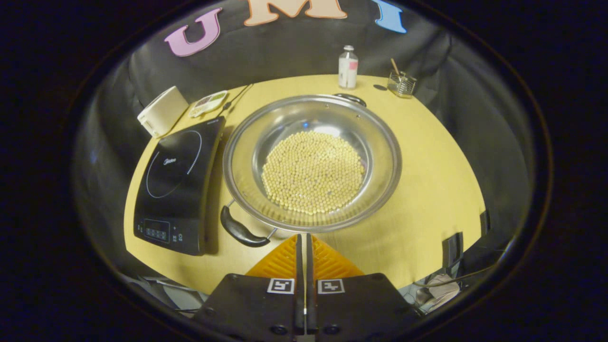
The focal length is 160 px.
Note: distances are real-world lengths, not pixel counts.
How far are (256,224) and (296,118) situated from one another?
0.25 meters

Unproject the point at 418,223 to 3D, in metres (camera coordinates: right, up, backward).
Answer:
(0.206, -0.101, -0.206)

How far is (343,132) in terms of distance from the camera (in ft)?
0.95

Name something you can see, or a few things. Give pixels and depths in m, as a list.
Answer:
- bench (427,180): 0.247 m
- induction cooktop (175,185): 0.231 m

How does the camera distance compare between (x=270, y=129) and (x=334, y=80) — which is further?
(x=334, y=80)

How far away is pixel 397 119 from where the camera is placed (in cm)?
34.8

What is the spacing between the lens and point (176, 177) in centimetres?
24.0

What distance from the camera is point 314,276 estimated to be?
0.246 ft

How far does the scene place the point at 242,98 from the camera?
0.47m

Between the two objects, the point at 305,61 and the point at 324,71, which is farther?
the point at 324,71

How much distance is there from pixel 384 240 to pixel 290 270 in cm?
19.0

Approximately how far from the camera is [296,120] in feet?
0.99

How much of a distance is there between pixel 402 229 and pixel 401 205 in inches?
1.98

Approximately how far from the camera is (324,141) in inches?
11.85

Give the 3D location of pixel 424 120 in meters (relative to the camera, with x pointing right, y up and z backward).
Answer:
(0.386, 0.196, -0.345)

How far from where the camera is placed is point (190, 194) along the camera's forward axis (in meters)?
0.22

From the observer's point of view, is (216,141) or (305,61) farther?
(305,61)

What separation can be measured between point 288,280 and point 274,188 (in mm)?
203
